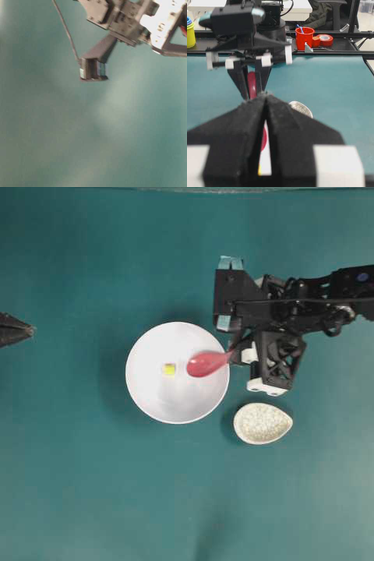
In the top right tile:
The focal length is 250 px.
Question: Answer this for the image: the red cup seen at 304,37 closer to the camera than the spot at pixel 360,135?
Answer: no

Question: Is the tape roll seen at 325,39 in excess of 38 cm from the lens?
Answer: yes

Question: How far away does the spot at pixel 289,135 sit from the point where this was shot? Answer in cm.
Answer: 7

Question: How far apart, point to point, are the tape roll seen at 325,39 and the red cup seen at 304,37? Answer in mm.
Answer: 102

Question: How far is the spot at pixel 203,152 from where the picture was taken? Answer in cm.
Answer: 6

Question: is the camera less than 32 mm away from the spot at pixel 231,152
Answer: no

